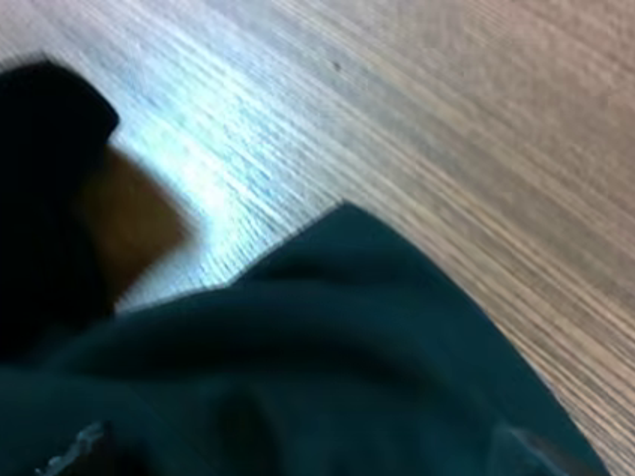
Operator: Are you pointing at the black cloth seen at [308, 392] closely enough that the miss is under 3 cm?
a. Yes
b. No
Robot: a.
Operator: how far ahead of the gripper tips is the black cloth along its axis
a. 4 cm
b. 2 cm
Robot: a.
